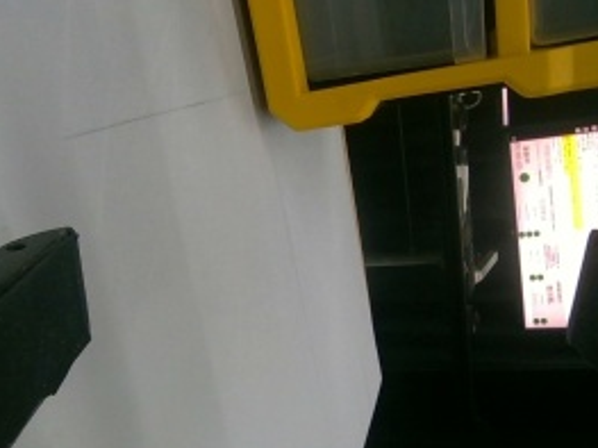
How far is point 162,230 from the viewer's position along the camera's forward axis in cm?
16.2

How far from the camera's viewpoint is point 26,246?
0.241 feet

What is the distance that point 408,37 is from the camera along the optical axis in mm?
212

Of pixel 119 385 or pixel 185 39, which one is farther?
pixel 185 39

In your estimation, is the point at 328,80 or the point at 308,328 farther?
the point at 308,328

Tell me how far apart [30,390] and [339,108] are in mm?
177

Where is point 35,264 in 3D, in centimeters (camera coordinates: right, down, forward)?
(-3.8, 0.6, 6.9)

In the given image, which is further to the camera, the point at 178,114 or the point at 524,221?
the point at 524,221

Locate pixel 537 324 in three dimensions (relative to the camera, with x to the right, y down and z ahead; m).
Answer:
(0.733, 0.308, 1.529)

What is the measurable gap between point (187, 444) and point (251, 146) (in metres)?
0.130

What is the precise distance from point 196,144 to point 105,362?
0.087m

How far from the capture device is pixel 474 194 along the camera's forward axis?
5.067ft

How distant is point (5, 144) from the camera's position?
4.28 inches

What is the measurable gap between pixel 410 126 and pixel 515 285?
0.593 metres

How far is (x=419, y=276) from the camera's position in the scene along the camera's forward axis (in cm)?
167.6

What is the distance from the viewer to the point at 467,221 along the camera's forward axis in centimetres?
133.1

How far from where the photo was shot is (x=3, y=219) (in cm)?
10.7

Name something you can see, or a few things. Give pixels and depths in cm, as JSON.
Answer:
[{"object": "case", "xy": [396, 37], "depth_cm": 21.4}, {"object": "lit pink-and-white screen", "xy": [574, 219], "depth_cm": 146.7}]
